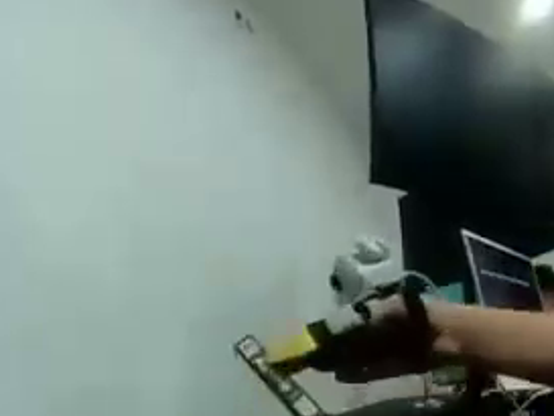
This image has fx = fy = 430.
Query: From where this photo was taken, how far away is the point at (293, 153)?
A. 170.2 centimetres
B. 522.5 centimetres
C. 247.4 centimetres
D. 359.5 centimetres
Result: A
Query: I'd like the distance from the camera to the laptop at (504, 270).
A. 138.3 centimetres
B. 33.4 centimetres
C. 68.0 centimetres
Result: C
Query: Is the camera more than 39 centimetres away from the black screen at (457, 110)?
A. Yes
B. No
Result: A
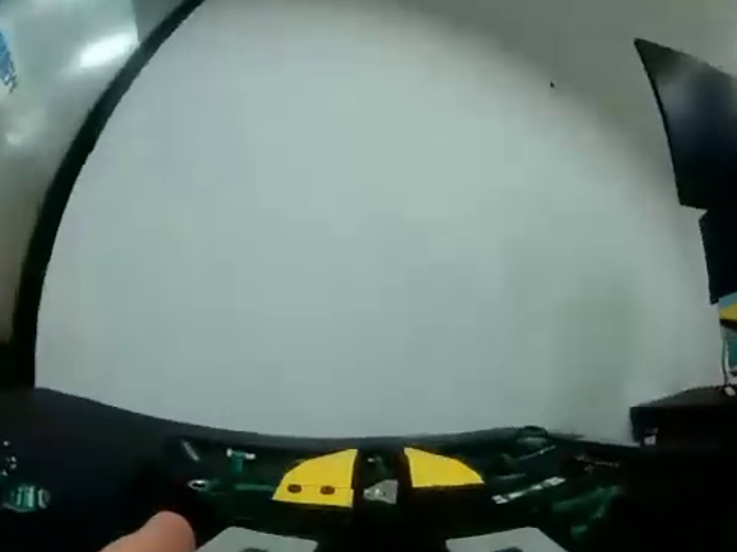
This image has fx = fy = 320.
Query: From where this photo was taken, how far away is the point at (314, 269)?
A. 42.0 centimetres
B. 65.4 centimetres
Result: B
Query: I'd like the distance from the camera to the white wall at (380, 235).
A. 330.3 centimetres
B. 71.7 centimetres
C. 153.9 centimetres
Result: B
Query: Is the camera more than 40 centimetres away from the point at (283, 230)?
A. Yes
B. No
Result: A
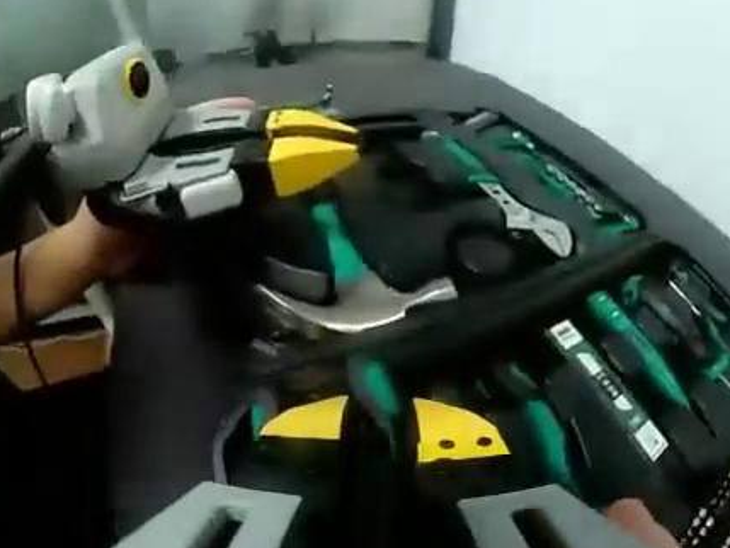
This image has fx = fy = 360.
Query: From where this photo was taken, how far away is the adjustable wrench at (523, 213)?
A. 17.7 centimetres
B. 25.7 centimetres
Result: B
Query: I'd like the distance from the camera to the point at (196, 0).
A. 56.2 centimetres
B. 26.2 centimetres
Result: A
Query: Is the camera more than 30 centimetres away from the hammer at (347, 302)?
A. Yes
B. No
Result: B
